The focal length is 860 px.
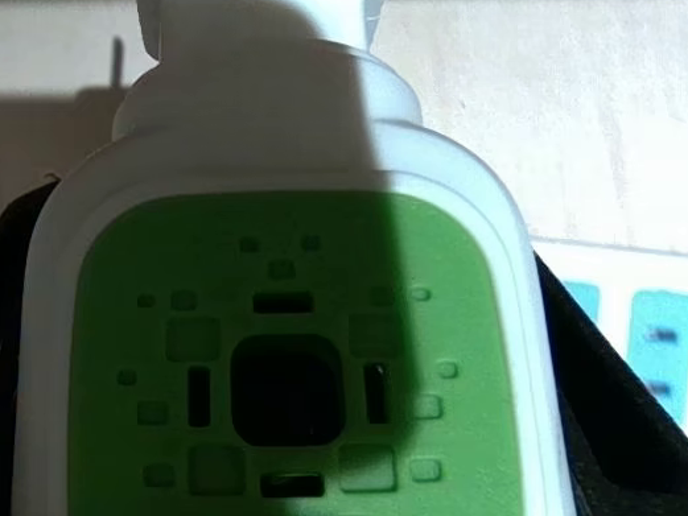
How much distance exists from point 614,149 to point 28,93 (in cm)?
15.8

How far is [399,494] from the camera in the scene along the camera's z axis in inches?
2.97

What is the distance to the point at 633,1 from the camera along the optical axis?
24.9cm

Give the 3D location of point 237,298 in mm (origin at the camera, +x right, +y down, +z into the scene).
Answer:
(-10, 4, 80)

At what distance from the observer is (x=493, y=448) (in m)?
0.08

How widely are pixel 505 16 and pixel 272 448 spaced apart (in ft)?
0.62

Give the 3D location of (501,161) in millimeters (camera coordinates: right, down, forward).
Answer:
(40, -26, 241)

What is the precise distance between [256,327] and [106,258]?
0.02 meters

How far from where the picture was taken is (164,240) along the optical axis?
0.08 m

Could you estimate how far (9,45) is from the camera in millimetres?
205

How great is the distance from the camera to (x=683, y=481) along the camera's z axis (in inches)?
3.49

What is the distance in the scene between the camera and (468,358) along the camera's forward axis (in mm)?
82

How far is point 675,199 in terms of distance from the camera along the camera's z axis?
0.838ft

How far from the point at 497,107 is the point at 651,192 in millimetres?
50

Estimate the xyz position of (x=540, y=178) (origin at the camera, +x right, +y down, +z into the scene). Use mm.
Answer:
(51, -22, 245)

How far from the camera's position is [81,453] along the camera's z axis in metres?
0.07
